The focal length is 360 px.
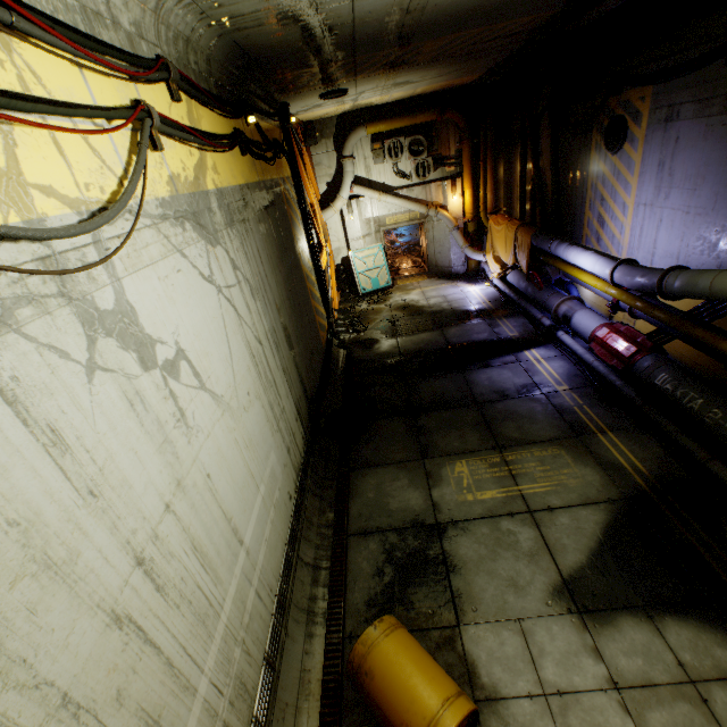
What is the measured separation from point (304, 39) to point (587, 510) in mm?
8615

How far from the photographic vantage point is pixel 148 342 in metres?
2.89

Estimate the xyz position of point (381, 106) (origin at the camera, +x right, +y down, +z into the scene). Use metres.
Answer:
(0.69, -10.15, 14.34)

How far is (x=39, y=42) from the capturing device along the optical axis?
7.64ft

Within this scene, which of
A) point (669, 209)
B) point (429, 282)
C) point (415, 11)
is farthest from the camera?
point (429, 282)

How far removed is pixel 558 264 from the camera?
1055cm

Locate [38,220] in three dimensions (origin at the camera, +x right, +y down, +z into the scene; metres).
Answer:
(-1.89, -0.83, 2.11)

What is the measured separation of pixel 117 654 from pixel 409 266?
62.0 ft

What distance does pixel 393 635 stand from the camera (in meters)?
4.02

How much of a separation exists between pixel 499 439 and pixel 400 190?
12.1m

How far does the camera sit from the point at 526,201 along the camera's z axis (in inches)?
568

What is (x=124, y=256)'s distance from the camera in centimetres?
278

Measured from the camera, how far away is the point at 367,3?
16.2 feet

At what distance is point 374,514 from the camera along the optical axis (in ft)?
20.8

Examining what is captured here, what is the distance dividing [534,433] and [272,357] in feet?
17.5

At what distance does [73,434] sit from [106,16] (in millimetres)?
3471

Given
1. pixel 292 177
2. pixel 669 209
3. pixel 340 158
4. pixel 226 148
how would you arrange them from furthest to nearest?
pixel 340 158
pixel 292 177
pixel 669 209
pixel 226 148

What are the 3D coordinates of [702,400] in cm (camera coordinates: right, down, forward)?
(584, 64, 626)

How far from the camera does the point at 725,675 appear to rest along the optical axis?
380 cm

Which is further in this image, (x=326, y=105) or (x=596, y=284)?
(x=326, y=105)

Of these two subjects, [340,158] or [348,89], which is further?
[340,158]

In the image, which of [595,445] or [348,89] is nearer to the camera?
[595,445]

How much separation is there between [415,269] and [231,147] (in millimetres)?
14346
